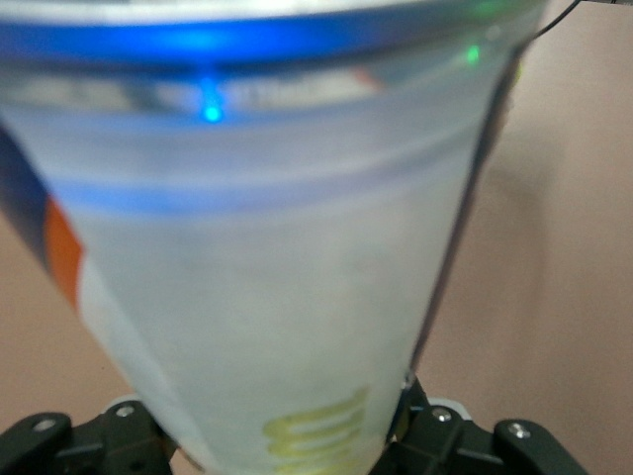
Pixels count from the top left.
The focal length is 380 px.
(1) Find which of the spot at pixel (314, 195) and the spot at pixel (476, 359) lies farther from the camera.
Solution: spot at pixel (476, 359)
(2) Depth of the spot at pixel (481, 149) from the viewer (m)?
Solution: 0.397
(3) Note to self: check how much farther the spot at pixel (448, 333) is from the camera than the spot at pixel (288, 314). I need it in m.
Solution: 0.134
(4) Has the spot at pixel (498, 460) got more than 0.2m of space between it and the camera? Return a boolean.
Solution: False
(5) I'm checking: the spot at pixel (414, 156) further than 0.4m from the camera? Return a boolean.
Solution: False
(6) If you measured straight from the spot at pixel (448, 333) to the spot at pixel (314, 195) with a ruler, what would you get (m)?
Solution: 0.150
